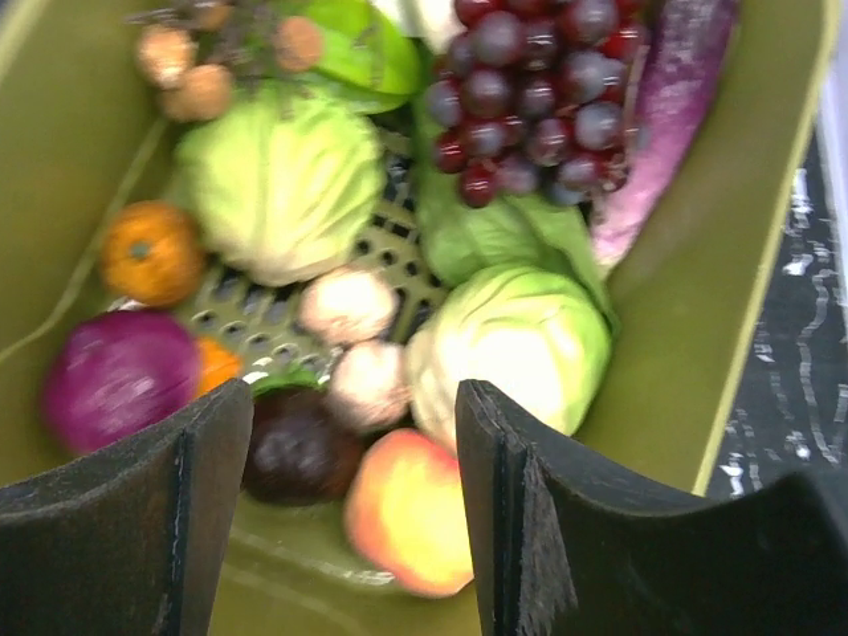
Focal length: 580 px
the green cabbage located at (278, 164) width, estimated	0.093 m
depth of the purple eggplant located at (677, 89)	0.267 m
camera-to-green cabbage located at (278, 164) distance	0.249 m
